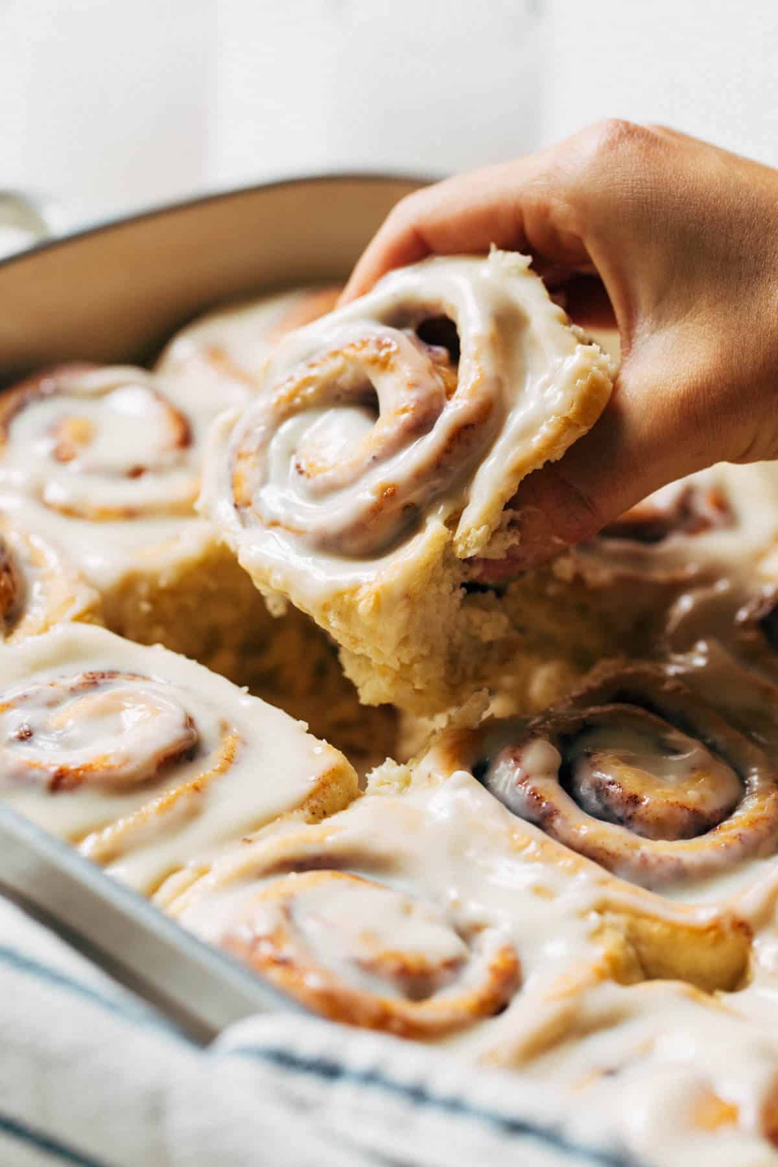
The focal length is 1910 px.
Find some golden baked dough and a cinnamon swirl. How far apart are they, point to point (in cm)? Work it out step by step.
Golden baked dough: pixel (405, 465), depth ≈ 33.2 cm
Cinnamon swirl: pixel (441, 919), depth ≈ 29.7 cm
Gap in the image plane ≈ 7.3 cm
Depth gap = 33.2 − 29.7 = 3.5 cm
Total distance = √(gap in the image plane² + depth gap²) = √(7.3² + 3.5²) = 8.1 cm
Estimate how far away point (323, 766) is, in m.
0.327
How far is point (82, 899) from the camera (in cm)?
26.3
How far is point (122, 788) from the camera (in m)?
0.315
